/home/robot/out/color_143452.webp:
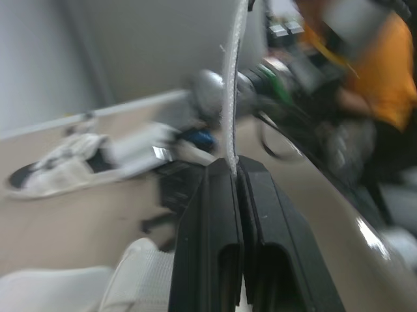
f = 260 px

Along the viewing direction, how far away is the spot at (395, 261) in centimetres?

20.4cm

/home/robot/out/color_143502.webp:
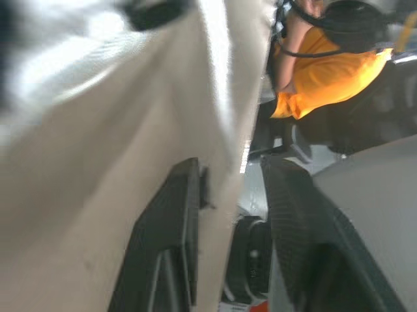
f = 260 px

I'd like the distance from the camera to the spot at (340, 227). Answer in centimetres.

6.4cm

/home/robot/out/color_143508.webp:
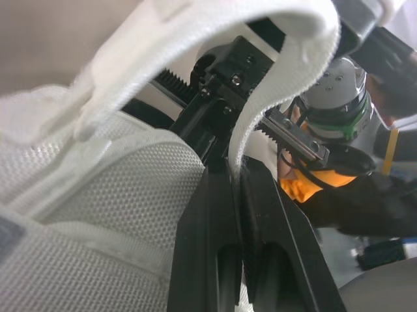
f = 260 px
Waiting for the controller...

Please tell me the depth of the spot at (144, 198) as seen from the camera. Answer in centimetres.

7.9cm

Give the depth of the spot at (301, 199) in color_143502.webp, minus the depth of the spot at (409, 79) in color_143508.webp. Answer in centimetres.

-3.0cm

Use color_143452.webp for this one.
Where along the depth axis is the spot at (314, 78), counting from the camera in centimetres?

31.3cm

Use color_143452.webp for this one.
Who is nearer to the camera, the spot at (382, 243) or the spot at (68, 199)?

the spot at (382, 243)

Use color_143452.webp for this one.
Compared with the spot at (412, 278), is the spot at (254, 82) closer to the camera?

no

